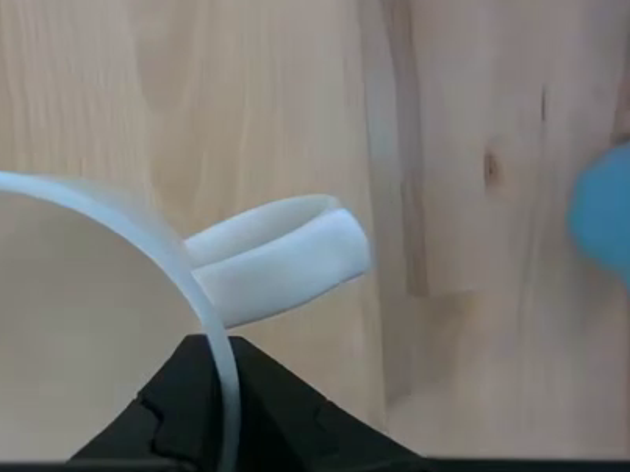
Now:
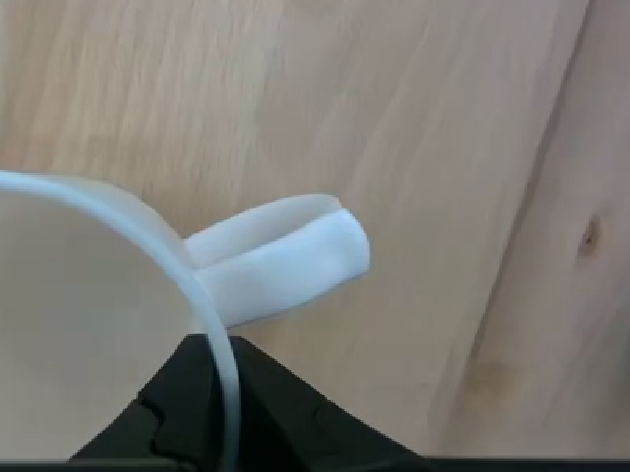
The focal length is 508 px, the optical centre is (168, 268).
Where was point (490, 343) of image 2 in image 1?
[434, 280]
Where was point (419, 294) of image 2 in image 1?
hidden
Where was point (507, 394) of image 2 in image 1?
[469, 319]
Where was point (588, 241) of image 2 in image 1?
[490, 172]
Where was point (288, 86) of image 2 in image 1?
[164, 152]
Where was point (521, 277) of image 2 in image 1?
[440, 219]
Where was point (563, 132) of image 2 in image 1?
[427, 95]
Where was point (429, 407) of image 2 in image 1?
[360, 345]
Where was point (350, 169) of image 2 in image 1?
[228, 191]
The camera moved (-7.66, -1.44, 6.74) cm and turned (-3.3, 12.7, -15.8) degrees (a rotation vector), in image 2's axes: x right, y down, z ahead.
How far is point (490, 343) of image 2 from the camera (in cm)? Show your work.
Same point in image 1: (434, 280)
Lens distortion: small
With the camera's turn undone = (434, 280) rotated by (3.3, -12.7, 15.8) degrees = (296, 302)
Shift in x = 296 - 490 = -194 px
Pixels from centre = 296 - 168 = 128 px
Depth = (focal length × move right - pixels from centre × move ahead) / shift = (508 × (-7.66) - 128 × 6.74) / (-194) = (-3891.28 - 862.72) / (-194) = -4754 / (-194) = 24.5 cm
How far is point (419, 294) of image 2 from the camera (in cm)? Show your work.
Same point in image 1: hidden, so can't triangulate
Depth by eye ≈ 18.8 cm
